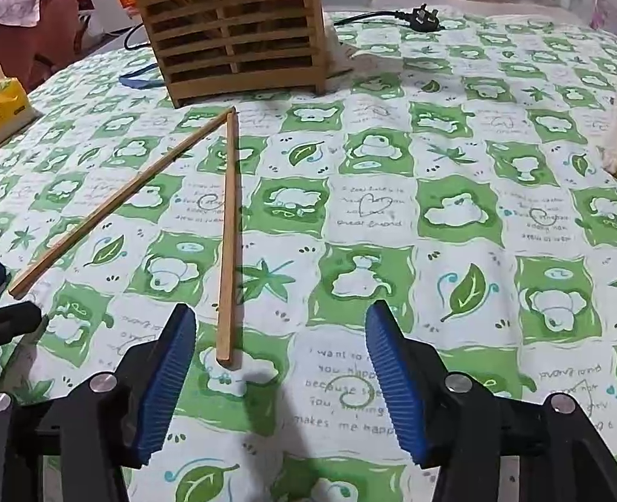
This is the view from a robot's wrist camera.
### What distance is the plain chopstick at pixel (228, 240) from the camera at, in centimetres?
Somewhere near 18.4 centimetres.

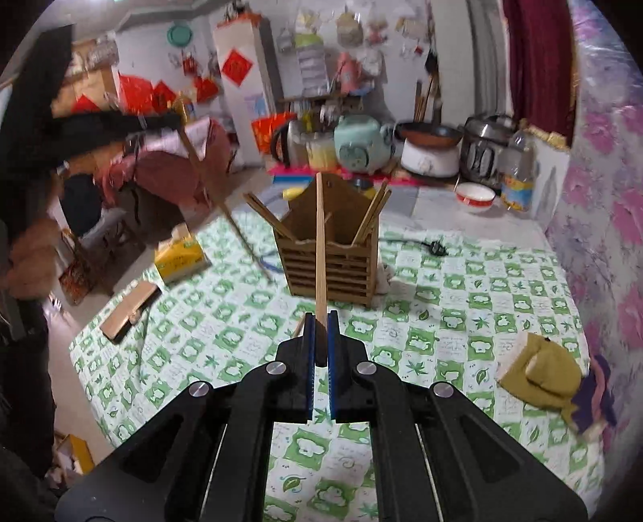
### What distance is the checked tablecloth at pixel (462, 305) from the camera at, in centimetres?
Somewhere near 34.9 centimetres.

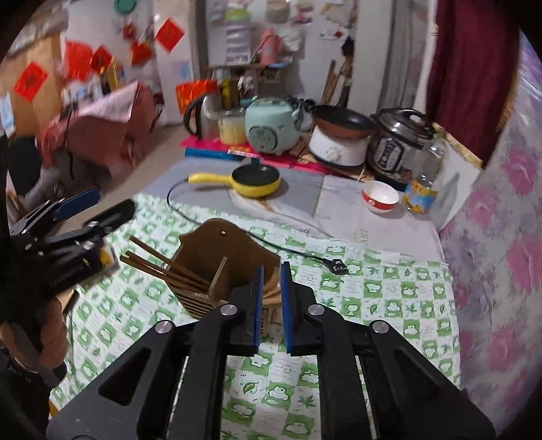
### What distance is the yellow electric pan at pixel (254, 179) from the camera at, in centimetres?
Somewhere near 60.8 centimetres.

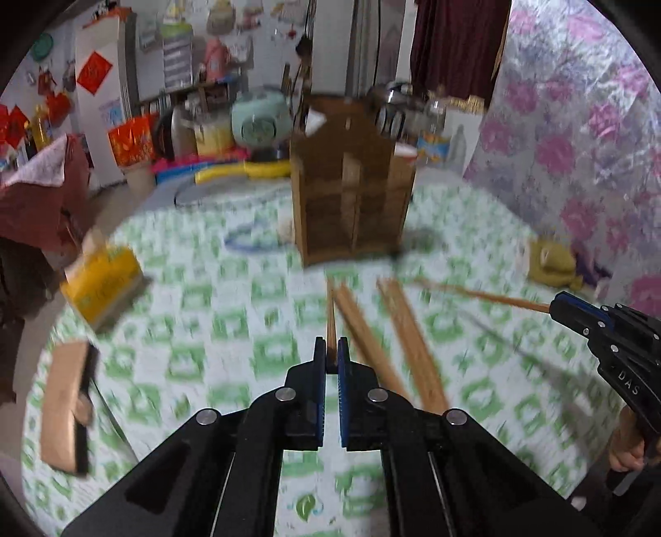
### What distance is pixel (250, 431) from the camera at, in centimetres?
Somewhere near 5.5 centimetres.

